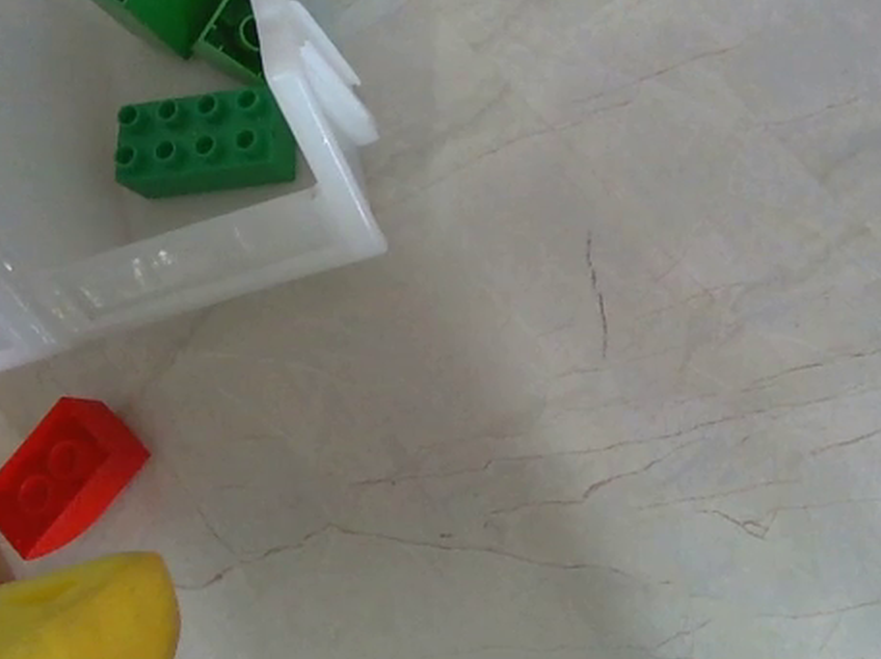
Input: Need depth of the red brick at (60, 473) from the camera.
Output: Estimated at 26.3 centimeters.
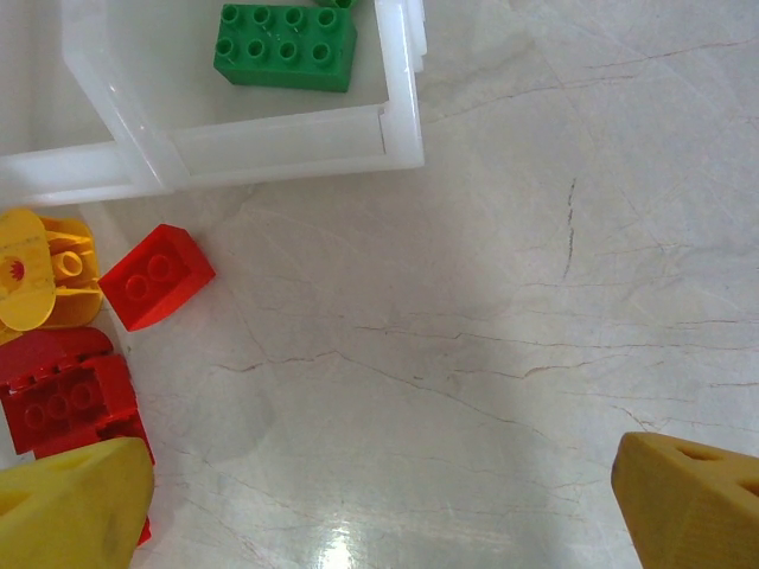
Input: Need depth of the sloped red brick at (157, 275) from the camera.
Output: Estimated at 22.9 centimeters.
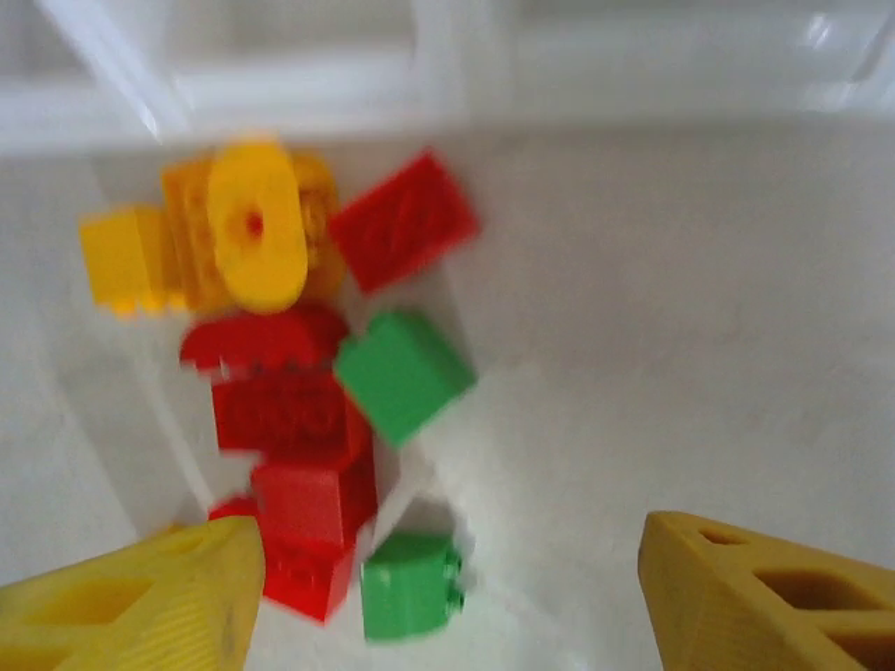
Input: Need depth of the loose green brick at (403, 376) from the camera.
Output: Estimated at 19.2 centimeters.
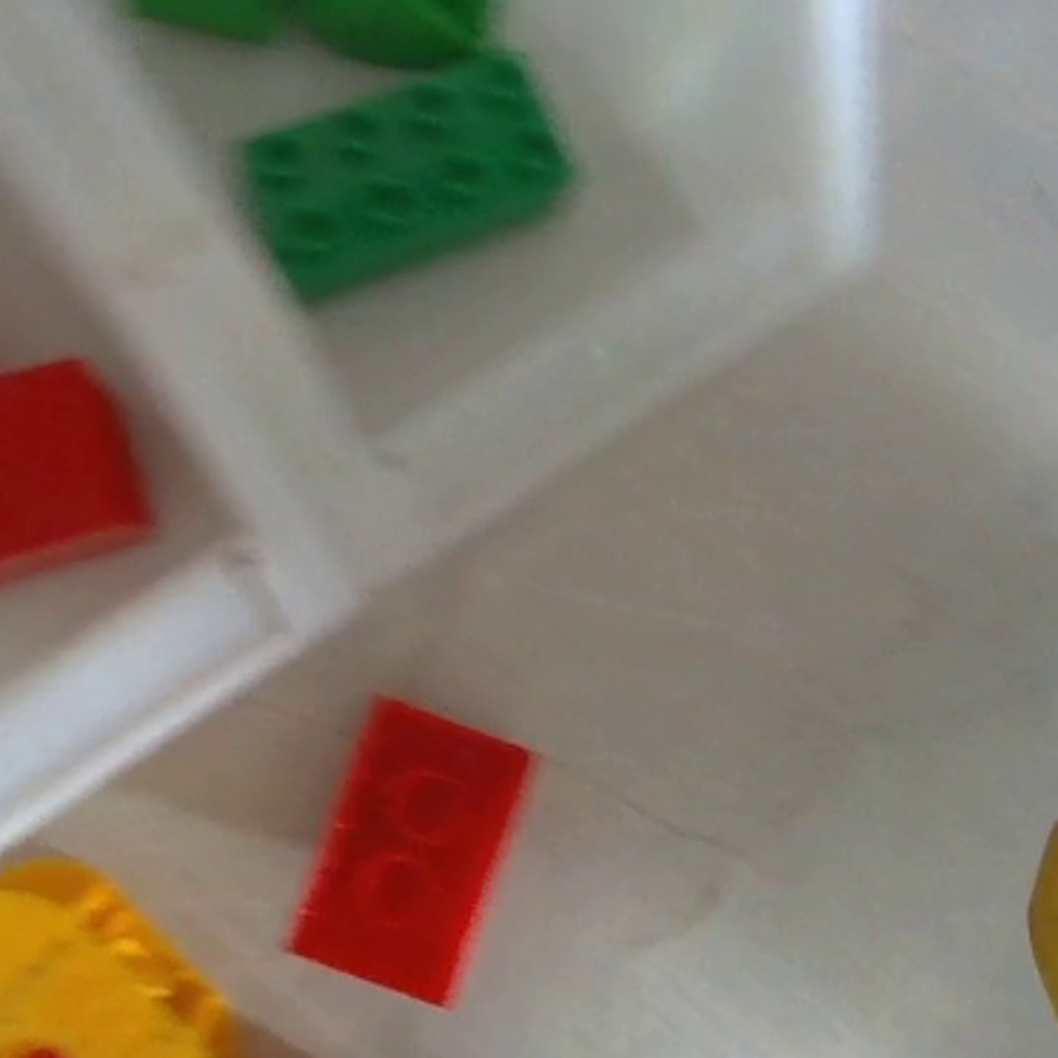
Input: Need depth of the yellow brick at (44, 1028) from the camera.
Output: Estimated at 18.4 centimeters.
